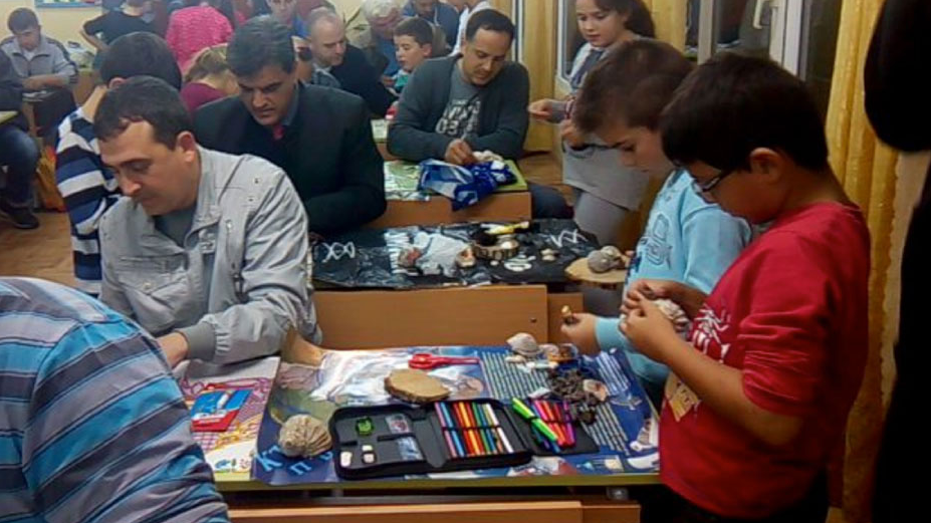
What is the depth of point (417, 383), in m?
1.634
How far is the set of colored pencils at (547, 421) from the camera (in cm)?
151.5
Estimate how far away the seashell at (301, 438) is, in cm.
147.7
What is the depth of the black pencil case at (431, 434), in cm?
147.4
